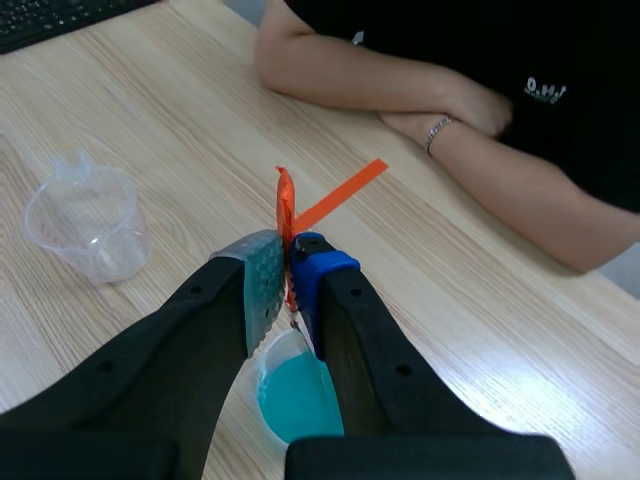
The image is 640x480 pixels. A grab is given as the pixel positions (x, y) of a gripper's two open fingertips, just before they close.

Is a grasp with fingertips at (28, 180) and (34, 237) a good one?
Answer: No

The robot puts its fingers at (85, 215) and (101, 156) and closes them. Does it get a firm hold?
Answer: Yes

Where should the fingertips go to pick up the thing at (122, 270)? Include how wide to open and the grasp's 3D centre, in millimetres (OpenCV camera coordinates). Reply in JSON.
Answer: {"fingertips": [[117, 213], [150, 196]], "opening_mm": 34, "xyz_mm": [-190, -33, 385]}

